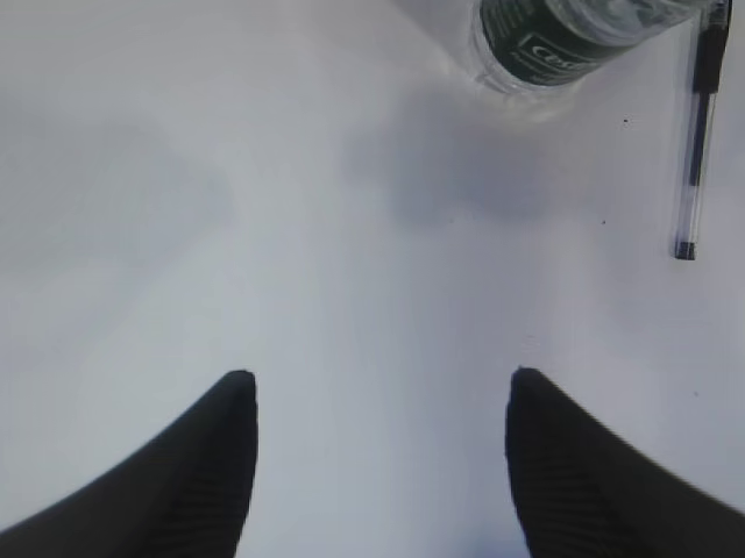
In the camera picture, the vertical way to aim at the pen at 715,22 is up.
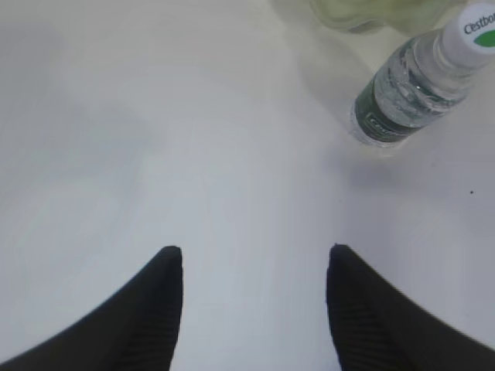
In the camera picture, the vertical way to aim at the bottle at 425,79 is up.
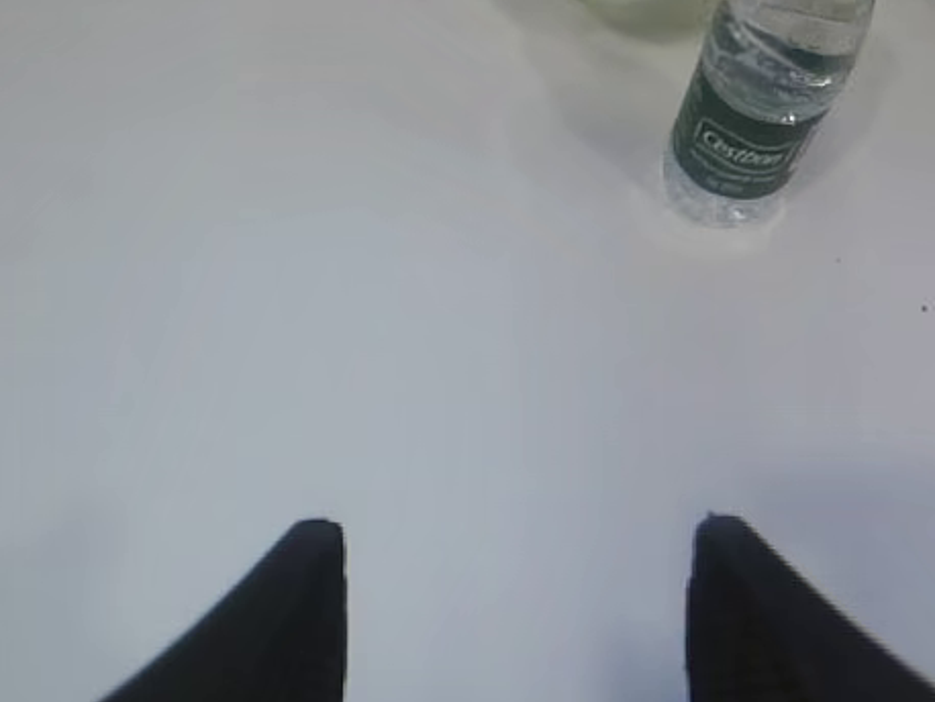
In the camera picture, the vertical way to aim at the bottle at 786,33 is up.
